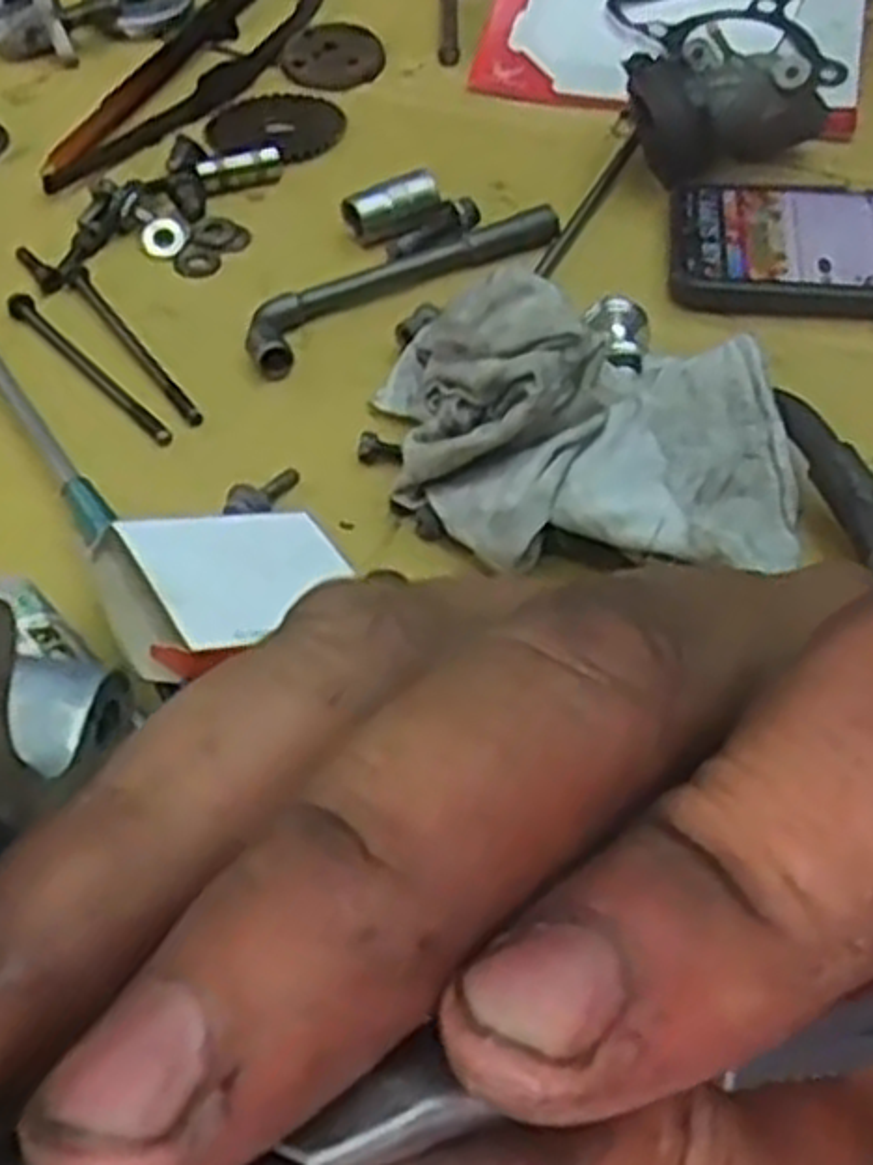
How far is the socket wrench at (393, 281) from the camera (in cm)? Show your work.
Edge pixels: (249, 357), (550, 205)
Physical span parallel to the image plane ≈ 13.5 cm
Span in pixels = √((550 - 249)² + (357 - 205)²) = 337 px
Focal length ≈ 1280 px
Depth = focal length × physical span / span in pixels = 1280 × 13.5 / 337 = 51.3 cm
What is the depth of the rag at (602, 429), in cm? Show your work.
Edge pixels: (373, 407), (775, 407)
Physical span parallel to the image plane ≈ 13.2 cm
Span in pixels = 775 - 373 = 402 px
Depth = focal length × physical span / span in pixels = 1280 × 13.2 / 402 = 42.0 cm
